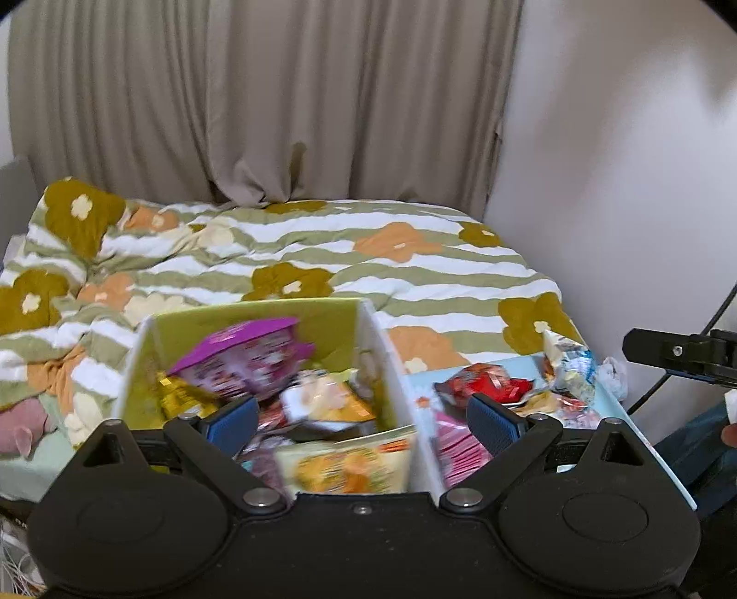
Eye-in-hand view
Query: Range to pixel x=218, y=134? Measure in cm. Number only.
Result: 100.2
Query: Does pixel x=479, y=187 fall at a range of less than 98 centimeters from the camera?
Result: No.
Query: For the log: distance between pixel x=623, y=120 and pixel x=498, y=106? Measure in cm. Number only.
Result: 63.4
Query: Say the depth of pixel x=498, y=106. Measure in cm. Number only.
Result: 121.5
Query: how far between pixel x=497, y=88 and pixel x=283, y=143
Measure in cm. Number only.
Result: 94.9
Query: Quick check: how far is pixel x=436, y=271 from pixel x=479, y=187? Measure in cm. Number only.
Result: 73.5
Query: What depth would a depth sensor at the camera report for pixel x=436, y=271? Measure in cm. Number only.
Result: 100.7
